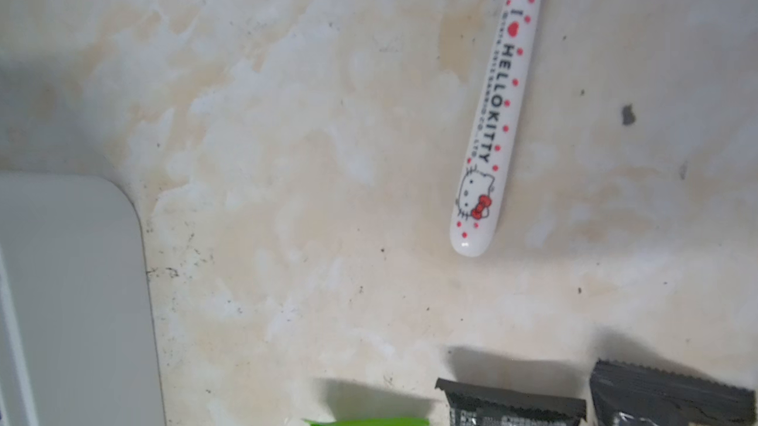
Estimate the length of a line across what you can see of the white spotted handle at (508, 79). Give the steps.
Physical size ≈ 1.3 cm
Opposite edges: (485, 74), (527, 83)
Size in pixels = √((527 − 485)² + (83 − 74)²) = 43 px
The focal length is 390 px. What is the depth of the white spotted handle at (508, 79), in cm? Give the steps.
Depth = focal length × physical size ÷ size in pixels = 390 × 1.3 ÷ 43 = 11.8 cm
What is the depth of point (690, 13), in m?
0.115
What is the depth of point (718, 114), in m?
0.119
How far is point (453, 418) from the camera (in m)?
0.149
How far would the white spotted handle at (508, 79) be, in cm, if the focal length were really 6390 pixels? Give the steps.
Depth = focal length × physical size ÷ size in pixels = 6390 × 1.3 ÷ 43 = 193.2 cm
